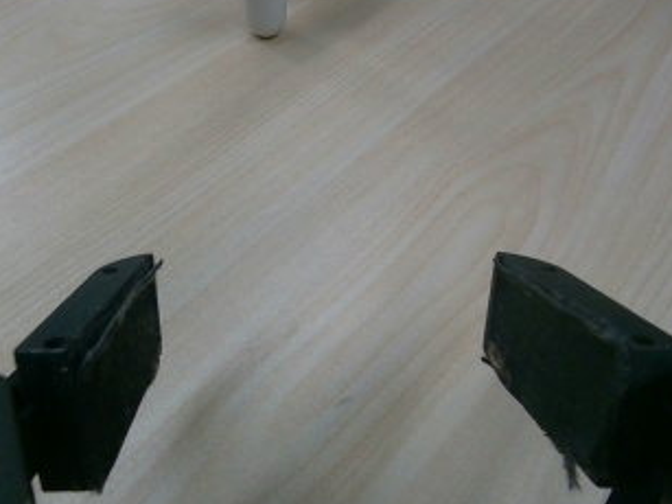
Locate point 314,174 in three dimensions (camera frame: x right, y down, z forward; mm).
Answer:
(-8, -27, 168)

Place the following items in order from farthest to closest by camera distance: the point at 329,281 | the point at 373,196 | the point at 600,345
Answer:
the point at 373,196
the point at 329,281
the point at 600,345

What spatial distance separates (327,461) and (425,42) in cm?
18.0

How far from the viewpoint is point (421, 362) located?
0.134 meters

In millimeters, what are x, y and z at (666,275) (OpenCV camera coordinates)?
(102, 7, 158)

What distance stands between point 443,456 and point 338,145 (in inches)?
4.29

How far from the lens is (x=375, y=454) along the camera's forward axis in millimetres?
119

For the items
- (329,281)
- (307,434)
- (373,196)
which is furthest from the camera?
(373,196)

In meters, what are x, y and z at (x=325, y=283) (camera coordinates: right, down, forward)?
(-0.004, 0.010, 0.144)

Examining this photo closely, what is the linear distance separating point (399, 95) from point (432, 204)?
57mm

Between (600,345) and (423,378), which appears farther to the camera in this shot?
(423,378)

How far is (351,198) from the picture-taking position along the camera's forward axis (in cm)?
16.3

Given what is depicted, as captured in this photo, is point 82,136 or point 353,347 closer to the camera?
point 353,347

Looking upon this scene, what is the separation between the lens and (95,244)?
144mm

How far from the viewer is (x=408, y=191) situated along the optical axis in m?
0.167

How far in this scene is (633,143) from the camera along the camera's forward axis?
0.191 m

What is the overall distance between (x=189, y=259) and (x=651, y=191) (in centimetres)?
16.1

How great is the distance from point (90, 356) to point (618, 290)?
0.490 feet

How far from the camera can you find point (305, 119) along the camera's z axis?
18.3 centimetres

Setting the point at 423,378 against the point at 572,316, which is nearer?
the point at 572,316

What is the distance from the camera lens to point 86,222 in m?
0.148

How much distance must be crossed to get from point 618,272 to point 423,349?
0.070 m

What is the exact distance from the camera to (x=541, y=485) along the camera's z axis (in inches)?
4.72
